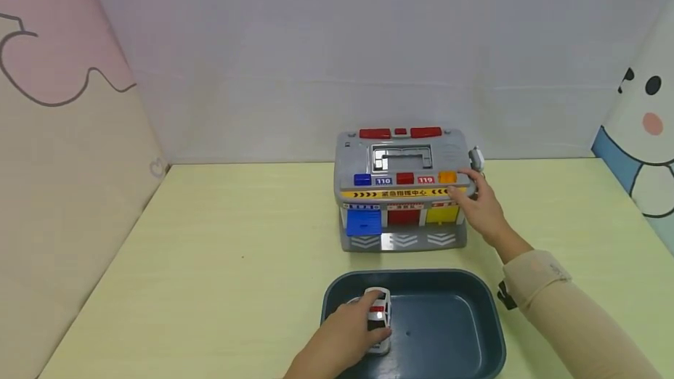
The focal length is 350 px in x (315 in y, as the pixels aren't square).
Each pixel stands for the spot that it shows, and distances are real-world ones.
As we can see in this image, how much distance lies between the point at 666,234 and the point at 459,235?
359 millimetres

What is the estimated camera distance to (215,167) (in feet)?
2.845

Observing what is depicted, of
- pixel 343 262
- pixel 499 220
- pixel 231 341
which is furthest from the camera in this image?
pixel 343 262

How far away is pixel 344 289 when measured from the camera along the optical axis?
0.537 meters

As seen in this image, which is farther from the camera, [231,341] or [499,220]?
[231,341]

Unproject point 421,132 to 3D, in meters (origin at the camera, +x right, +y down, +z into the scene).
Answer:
(0.152, -0.112, 0.602)

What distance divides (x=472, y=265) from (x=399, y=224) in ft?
0.492

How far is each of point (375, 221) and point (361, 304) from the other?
14.2 cm

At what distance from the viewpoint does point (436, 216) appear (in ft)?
2.059

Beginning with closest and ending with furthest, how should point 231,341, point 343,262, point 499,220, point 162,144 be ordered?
1. point 499,220
2. point 231,341
3. point 343,262
4. point 162,144

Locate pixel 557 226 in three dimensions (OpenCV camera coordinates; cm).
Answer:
(40.9, 7.8, 60.6)

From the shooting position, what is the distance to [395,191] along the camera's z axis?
1.826ft

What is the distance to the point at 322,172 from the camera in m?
0.847

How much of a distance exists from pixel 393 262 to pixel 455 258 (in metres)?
0.107

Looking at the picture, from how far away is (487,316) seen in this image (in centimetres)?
49.4

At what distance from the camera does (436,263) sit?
1.945ft

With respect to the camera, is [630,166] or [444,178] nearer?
[444,178]

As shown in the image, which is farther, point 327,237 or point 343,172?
point 327,237

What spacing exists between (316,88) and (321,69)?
38 mm

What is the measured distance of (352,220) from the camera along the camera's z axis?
1.823 feet

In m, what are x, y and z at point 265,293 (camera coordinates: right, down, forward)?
(-0.113, 0.187, 0.600)

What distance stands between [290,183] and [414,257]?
13.77 inches

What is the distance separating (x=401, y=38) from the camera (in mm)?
581
